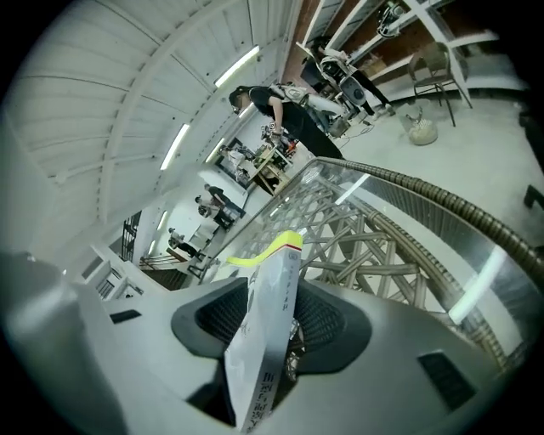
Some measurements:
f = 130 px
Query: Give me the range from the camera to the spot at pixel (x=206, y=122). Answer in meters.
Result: around 3.13 meters
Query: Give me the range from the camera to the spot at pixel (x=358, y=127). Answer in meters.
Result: around 1.74 meters
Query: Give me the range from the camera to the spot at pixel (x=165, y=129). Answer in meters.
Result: around 1.99 meters
